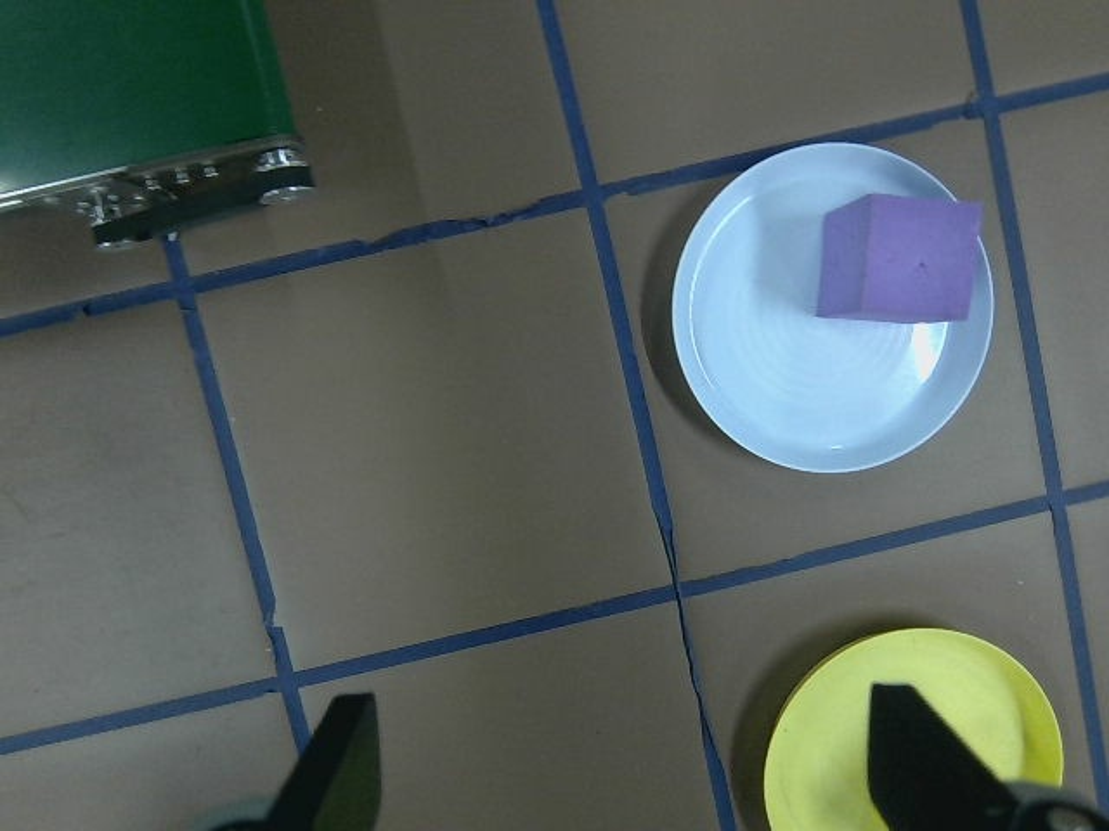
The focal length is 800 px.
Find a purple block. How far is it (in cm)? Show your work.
Location: (898, 264)
Opposite edges: (823, 253), (978, 265)
Size in pixels = √((978 − 823)² + (265 − 253)²) = 155 px
Actual size ≈ 8.0 cm
Depth = focal length × actual size ÷ size in pixels = 800 × 8.0 ÷ 155 = 41.3 cm
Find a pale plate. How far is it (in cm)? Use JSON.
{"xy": [822, 397], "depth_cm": 47.6}
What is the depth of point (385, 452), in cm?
47.3
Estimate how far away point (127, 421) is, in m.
0.466
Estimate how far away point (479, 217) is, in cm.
46.2
